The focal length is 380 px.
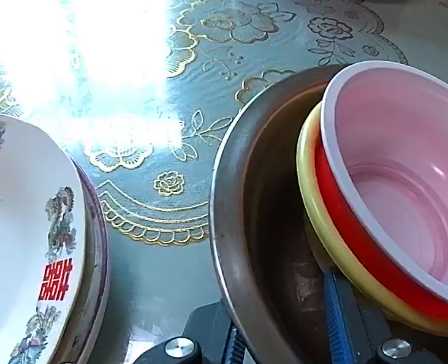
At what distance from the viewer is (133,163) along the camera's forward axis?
267mm

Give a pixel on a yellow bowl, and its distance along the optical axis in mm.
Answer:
(320, 233), 109 mm

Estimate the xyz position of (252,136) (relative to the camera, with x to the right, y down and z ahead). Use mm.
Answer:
(10, -16, 131)

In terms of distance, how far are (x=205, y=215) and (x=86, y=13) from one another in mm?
337

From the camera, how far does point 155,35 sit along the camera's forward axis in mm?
382

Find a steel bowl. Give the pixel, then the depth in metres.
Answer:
(238,215), 0.111 metres

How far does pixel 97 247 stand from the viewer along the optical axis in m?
0.174

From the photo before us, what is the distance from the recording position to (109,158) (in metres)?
0.269

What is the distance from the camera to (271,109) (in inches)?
5.54

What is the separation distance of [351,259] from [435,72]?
1.206 ft

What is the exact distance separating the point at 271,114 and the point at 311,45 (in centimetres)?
28.3

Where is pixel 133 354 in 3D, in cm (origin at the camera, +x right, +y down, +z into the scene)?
(-5.1, 9.1, 18.3)

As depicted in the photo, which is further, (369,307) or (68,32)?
(68,32)

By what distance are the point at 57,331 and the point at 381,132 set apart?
0.542 ft

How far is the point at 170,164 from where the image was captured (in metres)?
0.267

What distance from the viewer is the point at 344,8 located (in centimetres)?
45.8

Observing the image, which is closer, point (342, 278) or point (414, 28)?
point (342, 278)

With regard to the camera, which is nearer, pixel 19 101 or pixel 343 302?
pixel 343 302

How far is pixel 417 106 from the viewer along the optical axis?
0.498 ft
